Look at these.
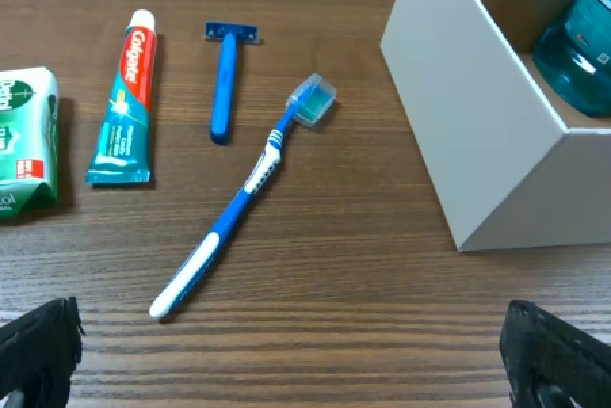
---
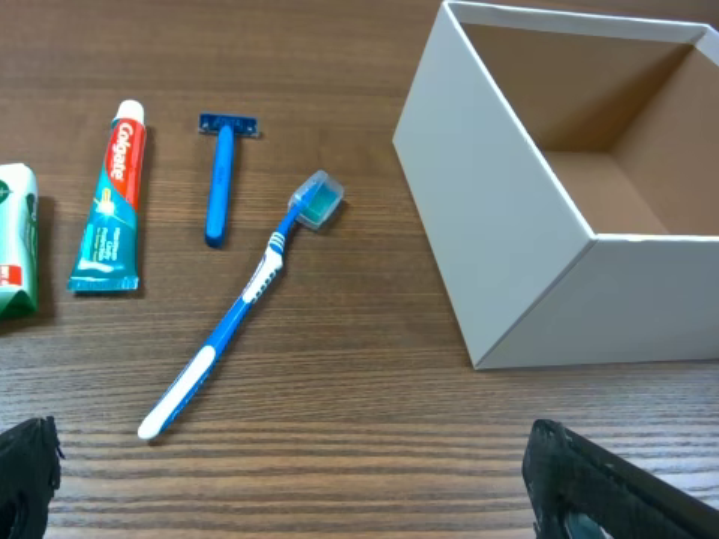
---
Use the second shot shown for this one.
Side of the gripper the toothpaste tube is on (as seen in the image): left
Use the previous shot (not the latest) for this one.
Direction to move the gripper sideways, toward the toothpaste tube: left.
